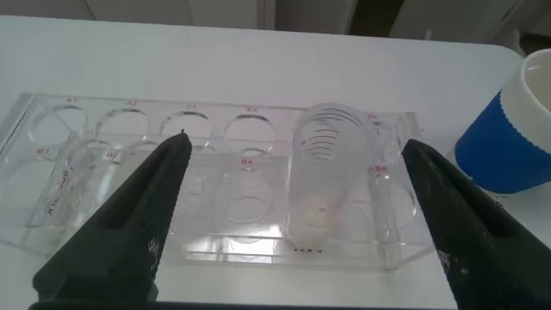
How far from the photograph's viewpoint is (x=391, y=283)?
18.7 cm

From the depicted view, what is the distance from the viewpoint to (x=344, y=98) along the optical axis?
26.7cm

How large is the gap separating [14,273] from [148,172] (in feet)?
0.539

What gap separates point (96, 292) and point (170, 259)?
0.133 m

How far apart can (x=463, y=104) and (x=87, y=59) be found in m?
0.372

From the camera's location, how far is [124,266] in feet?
0.227

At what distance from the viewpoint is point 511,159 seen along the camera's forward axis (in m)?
0.182

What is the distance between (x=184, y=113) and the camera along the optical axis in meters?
0.169

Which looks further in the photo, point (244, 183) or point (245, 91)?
point (245, 91)

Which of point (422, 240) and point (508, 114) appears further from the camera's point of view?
point (422, 240)

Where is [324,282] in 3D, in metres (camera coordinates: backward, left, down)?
(-0.185, -0.034, 0.082)

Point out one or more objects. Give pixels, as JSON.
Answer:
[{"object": "white-pigment tube", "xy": [320, 168]}]

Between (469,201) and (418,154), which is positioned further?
(418,154)

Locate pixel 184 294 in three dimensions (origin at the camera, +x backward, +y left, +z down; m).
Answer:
(-0.176, 0.056, 0.087)

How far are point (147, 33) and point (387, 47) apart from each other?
26.0cm

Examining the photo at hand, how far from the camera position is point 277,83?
0.270 metres

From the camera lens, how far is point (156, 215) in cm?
8.9

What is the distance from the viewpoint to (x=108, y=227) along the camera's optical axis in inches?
2.96
